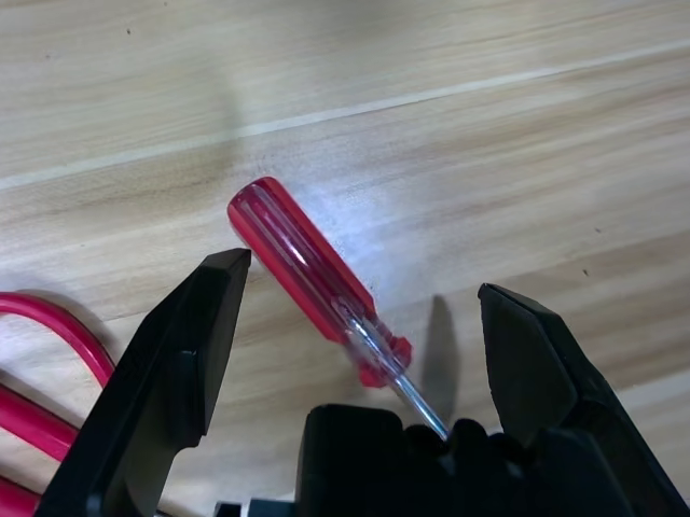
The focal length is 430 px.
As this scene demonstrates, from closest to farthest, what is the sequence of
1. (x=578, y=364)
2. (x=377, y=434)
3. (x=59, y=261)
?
1. (x=377, y=434)
2. (x=578, y=364)
3. (x=59, y=261)

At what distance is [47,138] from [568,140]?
0.203m

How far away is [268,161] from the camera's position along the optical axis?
0.164 metres

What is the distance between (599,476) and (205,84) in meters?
0.169

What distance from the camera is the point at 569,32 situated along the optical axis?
17.3 cm

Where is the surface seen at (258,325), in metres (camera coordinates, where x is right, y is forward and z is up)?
(-0.031, 0.160, -0.025)

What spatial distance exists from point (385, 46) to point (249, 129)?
63 millimetres

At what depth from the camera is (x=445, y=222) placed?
0.545 ft

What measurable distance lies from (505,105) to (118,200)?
0.155 metres

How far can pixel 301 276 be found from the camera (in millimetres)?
150

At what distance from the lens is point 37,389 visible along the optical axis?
0.506 ft

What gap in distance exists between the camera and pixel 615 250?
0.170 meters

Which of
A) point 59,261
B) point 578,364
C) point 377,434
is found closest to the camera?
point 377,434

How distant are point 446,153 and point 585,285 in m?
0.076

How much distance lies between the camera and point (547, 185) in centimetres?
17.0

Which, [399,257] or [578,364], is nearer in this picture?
[578,364]

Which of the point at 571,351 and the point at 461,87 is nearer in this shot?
the point at 571,351

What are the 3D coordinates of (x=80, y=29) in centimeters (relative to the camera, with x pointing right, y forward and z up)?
(-10.0, 16.4, 8.9)

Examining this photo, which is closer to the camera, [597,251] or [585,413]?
[585,413]

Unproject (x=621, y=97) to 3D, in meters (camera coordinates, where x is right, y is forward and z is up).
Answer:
(0.116, 0.173, 0.067)

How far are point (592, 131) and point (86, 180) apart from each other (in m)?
0.200

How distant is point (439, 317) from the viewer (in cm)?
16.4

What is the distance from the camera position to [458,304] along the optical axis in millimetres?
164
